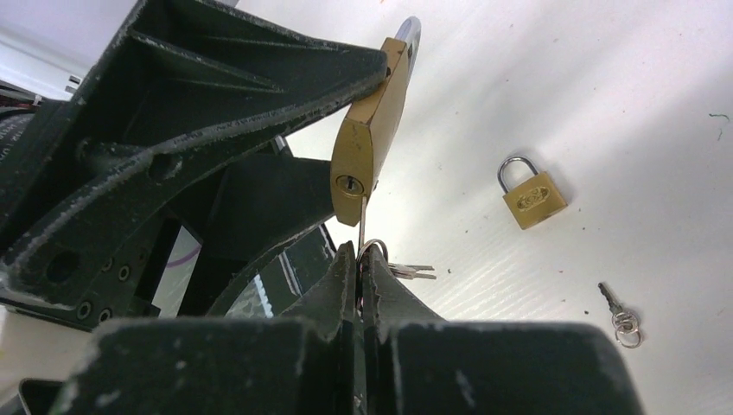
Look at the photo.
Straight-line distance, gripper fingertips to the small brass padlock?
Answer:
Approximately 188 millimetres.
